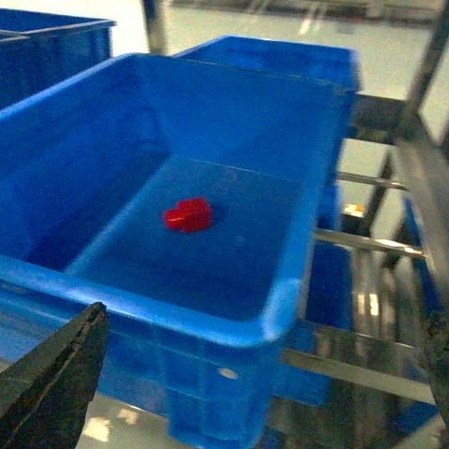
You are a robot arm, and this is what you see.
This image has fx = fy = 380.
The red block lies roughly 0.40 meters from the fingertips.
